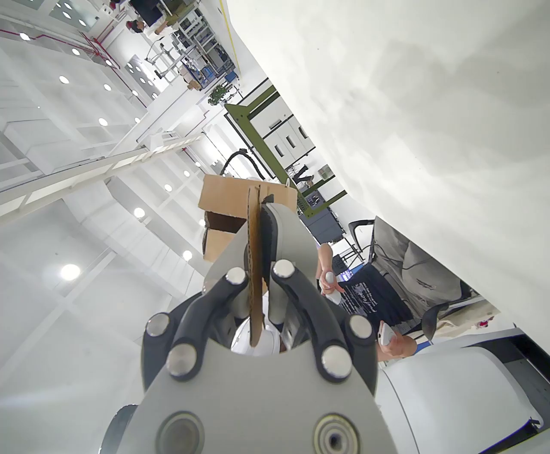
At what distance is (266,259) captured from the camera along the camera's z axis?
0.359 feet

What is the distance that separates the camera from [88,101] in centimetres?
458.5

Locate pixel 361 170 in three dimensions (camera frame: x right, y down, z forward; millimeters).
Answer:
(191, -95, 400)

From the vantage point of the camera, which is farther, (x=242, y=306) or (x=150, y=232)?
(x=150, y=232)

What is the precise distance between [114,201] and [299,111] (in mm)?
4950

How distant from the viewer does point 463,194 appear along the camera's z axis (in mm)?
177

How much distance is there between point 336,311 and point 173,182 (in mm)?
6657

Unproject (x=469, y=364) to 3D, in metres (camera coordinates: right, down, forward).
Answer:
(0.383, 0.273, 0.333)

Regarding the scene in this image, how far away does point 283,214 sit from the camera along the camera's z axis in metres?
0.109

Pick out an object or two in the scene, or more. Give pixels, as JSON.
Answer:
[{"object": "carton", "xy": [233, 201]}]

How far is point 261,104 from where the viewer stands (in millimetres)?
1107

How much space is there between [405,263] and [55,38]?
23.893 feet

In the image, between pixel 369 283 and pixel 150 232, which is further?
pixel 150 232

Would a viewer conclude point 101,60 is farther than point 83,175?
Yes

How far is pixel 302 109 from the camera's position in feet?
1.591

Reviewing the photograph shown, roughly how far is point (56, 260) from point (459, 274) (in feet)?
15.796

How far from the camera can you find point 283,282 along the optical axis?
8.0 cm

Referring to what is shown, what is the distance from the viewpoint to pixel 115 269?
154.49 inches
